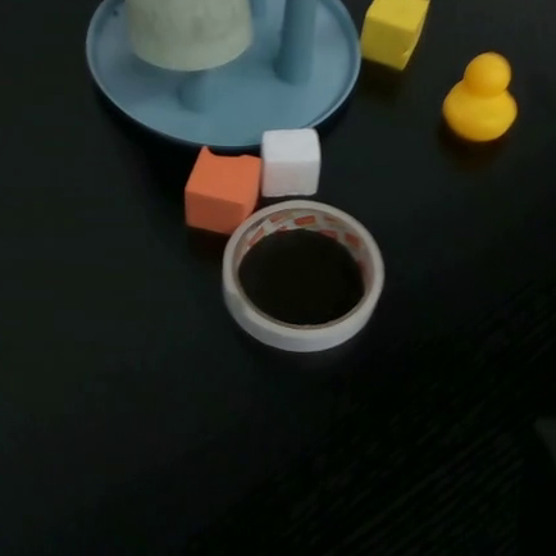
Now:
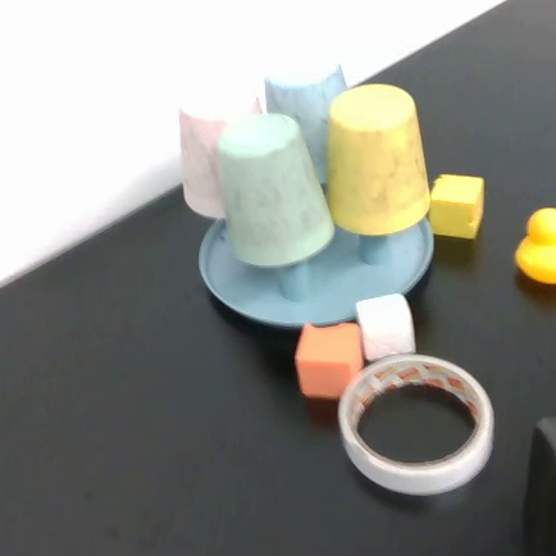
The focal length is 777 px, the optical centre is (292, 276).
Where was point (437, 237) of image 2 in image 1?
[365, 63]
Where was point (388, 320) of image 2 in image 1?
[295, 159]
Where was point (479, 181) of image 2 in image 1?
[425, 2]
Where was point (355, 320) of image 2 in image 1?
[258, 152]
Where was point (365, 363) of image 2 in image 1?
[261, 201]
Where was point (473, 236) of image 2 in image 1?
[403, 68]
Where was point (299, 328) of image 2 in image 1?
[194, 150]
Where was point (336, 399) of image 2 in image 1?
[223, 237]
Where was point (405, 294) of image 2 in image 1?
[317, 126]
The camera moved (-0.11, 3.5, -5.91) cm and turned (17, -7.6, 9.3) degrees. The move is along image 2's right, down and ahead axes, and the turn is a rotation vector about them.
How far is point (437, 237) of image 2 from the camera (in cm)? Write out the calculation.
Match in image 1: (365, 63)
Lens distortion: small
With the camera's turn undone = (365, 63) rotated by (-17, 7.6, -9.3) degrees = (450, 279)
Parallax in y = 279 − 237 = 42 px
Pixels from centre = 279 − 276 = 3 px
Depth = (focal length × move down − pixels from centre × move ahead) ÷ parallax = (777 × 3.5 − 3 × (-5.91)) ÷ 42 = (2719.5 − (-17.73)) ÷ 42 = 2737.23 ÷ 42 = 65.2 cm
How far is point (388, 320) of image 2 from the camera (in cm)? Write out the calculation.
Match in image 1: (295, 159)
Lens distortion: small
With the camera's turn undone = (295, 159) rotated by (-17, 7.6, -9.3) degrees = (399, 383)
Parallax in y = 383 − 320 = 63 px
Pixels from centre = 383 − 276 = 107 px
Depth = (focal length × move down − pixels from centre × move ahead) ÷ parallax = (777 × 3.5 − 107 × (-5.91)) ÷ 63 = (2719.5 − (-632.37)) ÷ 63 = 3351.87 ÷ 63 = 53.2 cm
